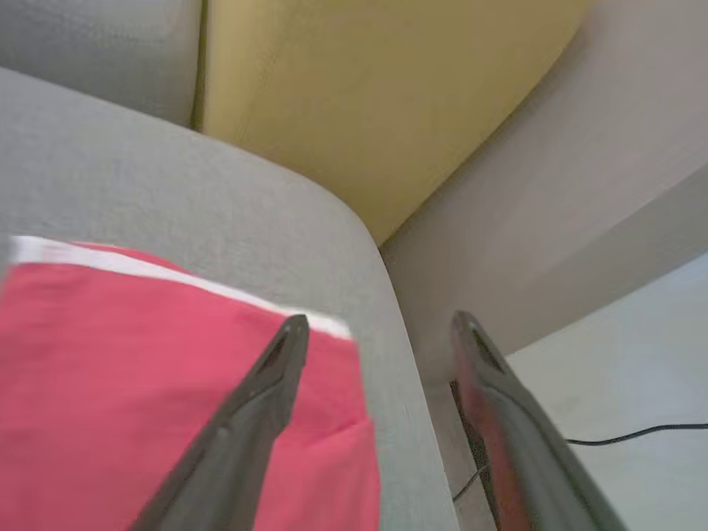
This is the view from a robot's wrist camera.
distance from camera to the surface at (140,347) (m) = 0.18
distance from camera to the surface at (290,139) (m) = 0.42
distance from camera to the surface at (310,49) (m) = 0.35
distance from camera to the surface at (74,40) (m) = 0.36
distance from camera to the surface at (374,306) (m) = 0.30
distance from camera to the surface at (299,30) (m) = 0.35
